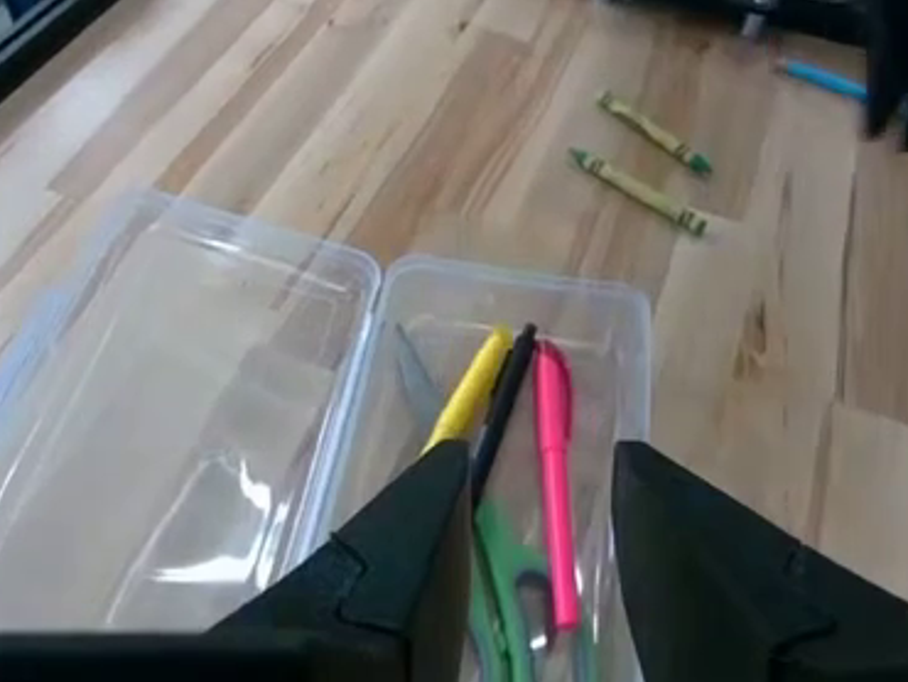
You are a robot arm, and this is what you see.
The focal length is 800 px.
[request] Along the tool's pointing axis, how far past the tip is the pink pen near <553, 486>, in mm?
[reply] Approx. 216 mm.
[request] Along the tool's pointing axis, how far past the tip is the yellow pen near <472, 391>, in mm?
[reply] Approx. 260 mm.
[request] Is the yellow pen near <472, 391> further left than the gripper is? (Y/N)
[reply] Y
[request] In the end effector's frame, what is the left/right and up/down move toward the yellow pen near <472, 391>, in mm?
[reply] Move the gripper 15 mm left and 97 mm down.
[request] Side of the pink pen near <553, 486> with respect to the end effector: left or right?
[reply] The answer is right.
